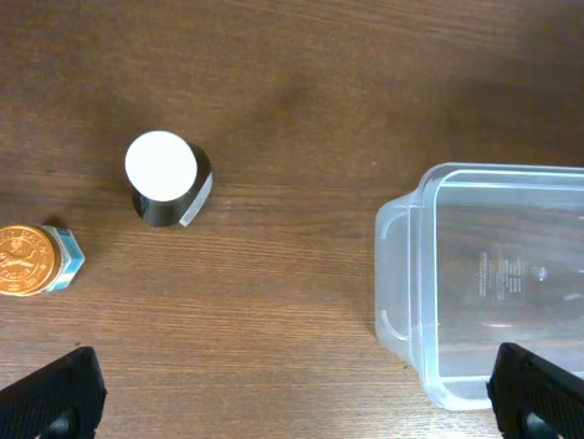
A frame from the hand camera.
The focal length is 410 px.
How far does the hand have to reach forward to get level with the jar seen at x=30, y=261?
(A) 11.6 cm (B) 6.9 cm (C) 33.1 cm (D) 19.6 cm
A
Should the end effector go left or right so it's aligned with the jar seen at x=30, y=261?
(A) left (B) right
A
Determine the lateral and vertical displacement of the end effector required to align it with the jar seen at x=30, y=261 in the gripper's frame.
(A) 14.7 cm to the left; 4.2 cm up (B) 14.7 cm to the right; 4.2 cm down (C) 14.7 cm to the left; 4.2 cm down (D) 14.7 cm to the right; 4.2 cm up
C
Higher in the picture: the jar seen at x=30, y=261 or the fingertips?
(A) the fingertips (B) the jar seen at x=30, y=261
B
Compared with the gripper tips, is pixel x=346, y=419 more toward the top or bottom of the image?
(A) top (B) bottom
B
